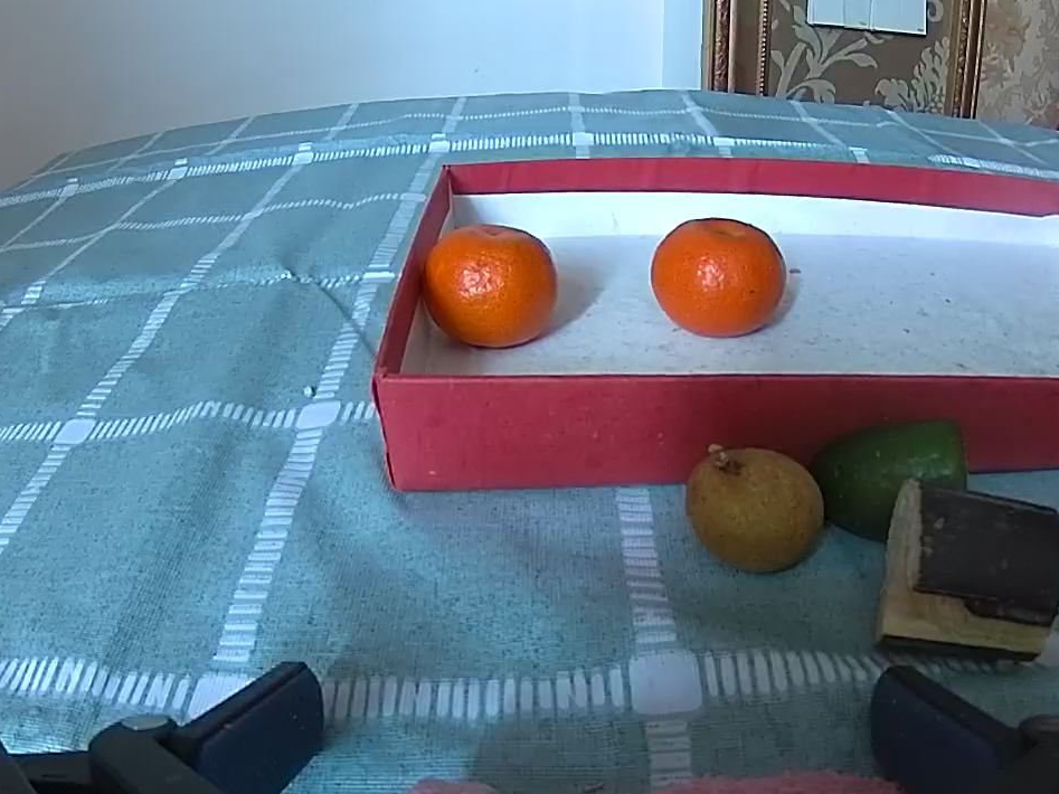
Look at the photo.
Q1. Which way, right or left, should you tell someone standing behind the camera and facing the same way to turn so the brown fruit near (754, 508) is straight ahead?
A. left
B. right
A1. B

Q2. If the red box near (941, 291) were dragged vertically to the bottom of the photo, would the bottom-right quarter contain it?
A. no
B. yes
A2. B

Q3. Someone directly in front of the camera, looking back at it, wants to face the brown fruit near (754, 508). Should they turn right or left?
A. right
B. left
A3. B

